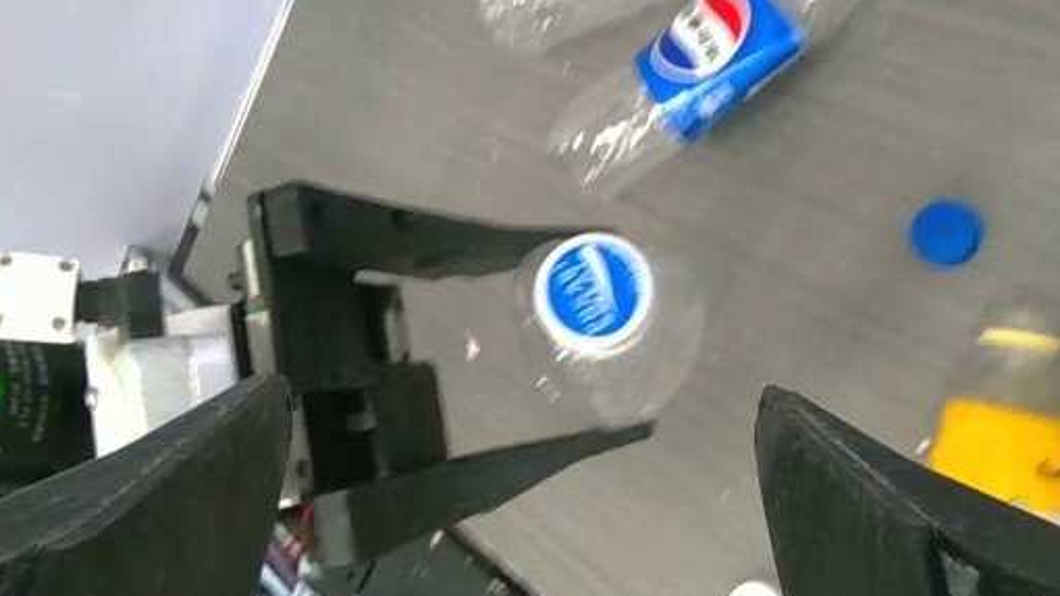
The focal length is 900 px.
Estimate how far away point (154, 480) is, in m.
0.098
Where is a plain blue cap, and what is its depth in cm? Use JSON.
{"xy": [948, 223], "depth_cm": 41.3}
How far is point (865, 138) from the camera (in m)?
0.452
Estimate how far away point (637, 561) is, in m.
0.496
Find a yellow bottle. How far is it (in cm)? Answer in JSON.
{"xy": [1004, 439], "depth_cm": 35.6}
